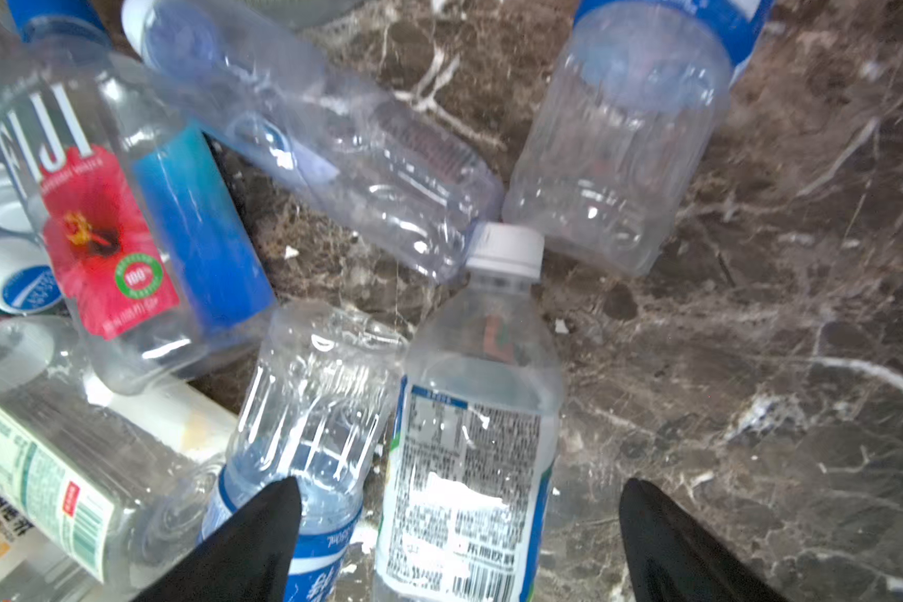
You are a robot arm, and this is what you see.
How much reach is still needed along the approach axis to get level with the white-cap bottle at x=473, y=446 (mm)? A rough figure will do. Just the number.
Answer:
24
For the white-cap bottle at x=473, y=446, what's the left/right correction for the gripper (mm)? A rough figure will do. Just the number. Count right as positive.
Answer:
7
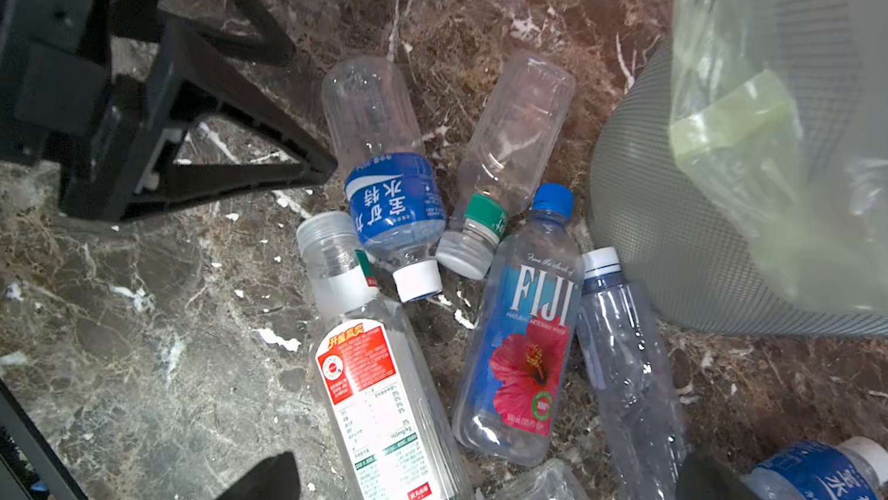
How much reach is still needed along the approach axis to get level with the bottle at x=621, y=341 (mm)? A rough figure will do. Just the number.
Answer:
156
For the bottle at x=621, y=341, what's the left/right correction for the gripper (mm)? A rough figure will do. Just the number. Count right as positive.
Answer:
97
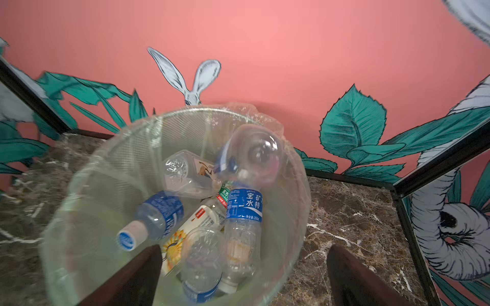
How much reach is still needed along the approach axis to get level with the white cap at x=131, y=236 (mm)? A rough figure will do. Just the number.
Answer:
88
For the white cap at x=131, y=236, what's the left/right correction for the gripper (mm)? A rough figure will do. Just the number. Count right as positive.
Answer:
-135
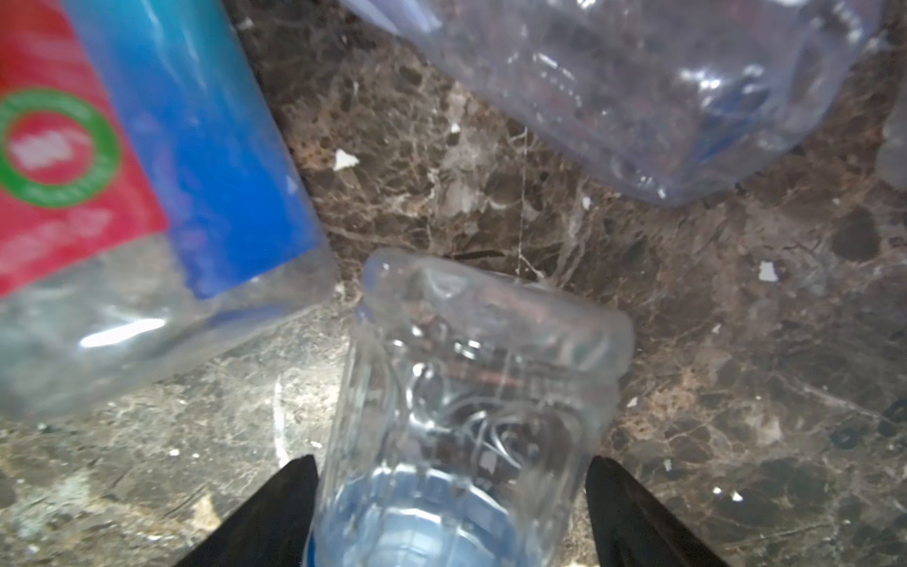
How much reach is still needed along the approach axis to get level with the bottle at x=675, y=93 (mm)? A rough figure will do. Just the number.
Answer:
8
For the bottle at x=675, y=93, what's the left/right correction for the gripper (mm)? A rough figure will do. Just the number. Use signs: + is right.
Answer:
44
